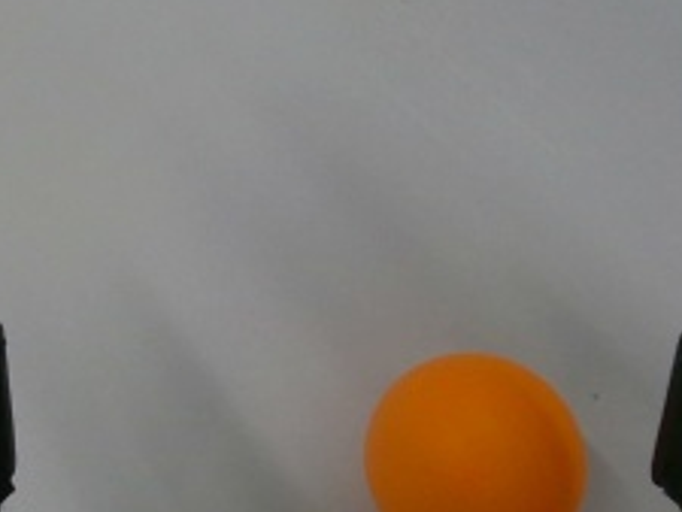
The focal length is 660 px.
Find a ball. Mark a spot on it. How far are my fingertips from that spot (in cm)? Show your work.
Where the fingertips would meet: at (317, 335), depth ≈ 11.2 cm
Ball: at (477, 462), depth ≈ 11.4 cm
Ahead = object depth - fingertip depth = 11.4 - 11.2 = 0.2 cm
Right of the fingertips ≈ 2.8 cm
Down from the fingertips ≈ 2.2 cm
Distance = √(ahead² + right² + down²) = √(0.2² + 2.8² + 2.2²) = 3.6 cm
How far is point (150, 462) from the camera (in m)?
0.152
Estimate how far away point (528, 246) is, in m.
0.172
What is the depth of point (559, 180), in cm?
18.0
